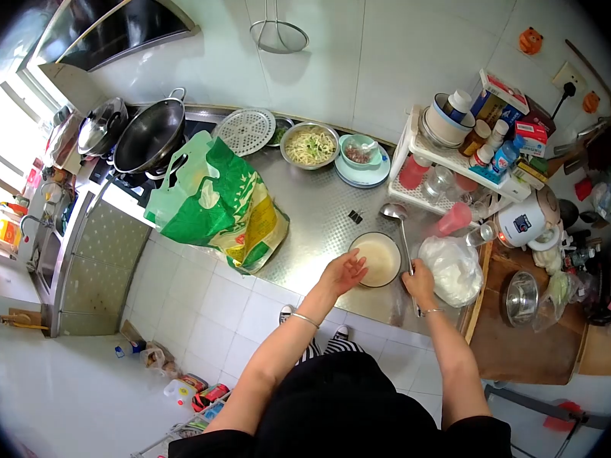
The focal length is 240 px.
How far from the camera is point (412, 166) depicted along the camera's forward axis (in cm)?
63.8

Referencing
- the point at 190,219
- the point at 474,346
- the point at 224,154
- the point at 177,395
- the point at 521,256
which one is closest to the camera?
the point at 190,219

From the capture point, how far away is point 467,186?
0.597m

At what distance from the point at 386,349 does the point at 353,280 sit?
1.026m

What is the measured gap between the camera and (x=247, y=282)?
1433mm

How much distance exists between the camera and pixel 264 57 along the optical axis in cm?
56.9

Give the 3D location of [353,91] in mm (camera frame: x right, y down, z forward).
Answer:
(141, -407, 595)

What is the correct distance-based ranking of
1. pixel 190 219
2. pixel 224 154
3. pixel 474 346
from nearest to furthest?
pixel 190 219 → pixel 224 154 → pixel 474 346

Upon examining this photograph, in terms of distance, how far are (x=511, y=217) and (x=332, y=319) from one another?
3.621 ft

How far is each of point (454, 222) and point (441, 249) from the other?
109 mm

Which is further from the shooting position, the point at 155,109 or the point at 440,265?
the point at 155,109

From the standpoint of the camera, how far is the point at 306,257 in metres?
1.241

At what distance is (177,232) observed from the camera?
313 millimetres

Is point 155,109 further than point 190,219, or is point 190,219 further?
point 155,109

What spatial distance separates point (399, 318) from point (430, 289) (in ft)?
0.722

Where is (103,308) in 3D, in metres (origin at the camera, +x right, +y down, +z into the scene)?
(-1.413, 0.541, 1.105)

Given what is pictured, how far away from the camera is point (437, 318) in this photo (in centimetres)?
43.5

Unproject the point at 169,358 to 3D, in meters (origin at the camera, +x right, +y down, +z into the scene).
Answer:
(-0.917, 0.860, 1.202)

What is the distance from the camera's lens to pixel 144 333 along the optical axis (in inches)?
51.55

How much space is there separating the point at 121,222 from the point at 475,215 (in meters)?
1.814

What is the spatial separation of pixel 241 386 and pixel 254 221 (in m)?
0.327

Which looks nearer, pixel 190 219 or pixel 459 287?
pixel 190 219

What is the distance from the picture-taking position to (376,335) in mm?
1264
